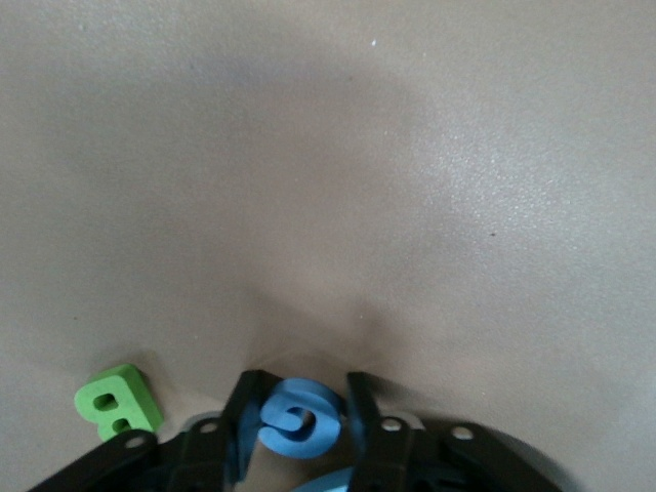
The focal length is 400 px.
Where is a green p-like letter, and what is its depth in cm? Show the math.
Location: (115, 400)
Edges: (89, 420), (149, 391)
Size in the image = √((149 − 89)² + (420 − 391)²) = 67 px
Real size ≈ 2.5 cm
Depth = focal length × real size / size in the image = 400 × 2.5 / 67 = 14.9 cm
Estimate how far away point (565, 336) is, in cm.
14.7
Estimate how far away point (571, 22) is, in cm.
12.1
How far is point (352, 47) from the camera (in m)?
0.125
